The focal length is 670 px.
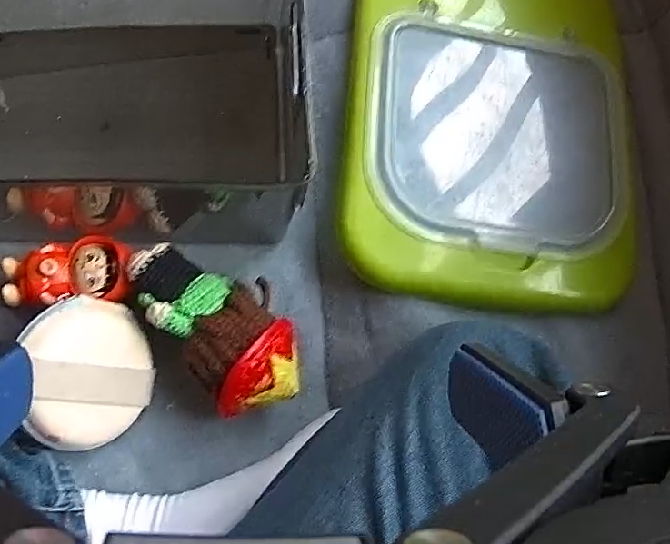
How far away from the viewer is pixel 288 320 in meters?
0.446

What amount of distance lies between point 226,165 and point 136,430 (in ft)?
0.660

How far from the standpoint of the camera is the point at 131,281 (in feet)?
1.490

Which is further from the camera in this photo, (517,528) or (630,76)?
(630,76)

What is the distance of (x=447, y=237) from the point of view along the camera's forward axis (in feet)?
1.451

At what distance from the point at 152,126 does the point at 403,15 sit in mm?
209

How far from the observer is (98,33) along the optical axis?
1.653 ft

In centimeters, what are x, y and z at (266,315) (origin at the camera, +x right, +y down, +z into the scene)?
(-4.5, 2.9, 44.8)

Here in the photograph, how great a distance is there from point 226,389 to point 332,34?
0.278 m

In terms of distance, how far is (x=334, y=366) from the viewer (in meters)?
0.444

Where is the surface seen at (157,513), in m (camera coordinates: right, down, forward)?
(-0.110, 0.158, 0.406)

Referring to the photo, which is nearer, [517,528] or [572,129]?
[517,528]

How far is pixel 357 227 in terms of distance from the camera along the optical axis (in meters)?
0.438

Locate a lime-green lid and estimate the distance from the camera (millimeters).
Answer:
(486,114), 471 millimeters

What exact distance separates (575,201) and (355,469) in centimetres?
25.1

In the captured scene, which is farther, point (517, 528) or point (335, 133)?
point (335, 133)

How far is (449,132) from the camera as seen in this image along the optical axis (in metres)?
0.465

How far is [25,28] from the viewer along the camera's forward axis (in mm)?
512
